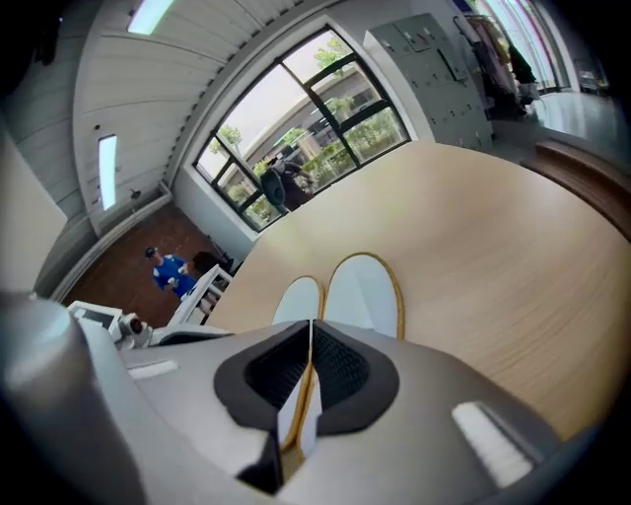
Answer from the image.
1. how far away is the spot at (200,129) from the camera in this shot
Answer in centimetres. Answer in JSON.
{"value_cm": 170.7}
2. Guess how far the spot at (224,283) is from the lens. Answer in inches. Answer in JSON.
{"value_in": 116.5}
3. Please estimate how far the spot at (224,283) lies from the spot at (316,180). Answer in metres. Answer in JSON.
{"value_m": 2.867}
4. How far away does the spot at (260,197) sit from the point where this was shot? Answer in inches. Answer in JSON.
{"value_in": 109.9}
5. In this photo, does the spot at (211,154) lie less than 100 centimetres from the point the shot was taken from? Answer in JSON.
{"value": false}
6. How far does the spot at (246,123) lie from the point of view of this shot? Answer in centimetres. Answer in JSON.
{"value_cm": 192.1}
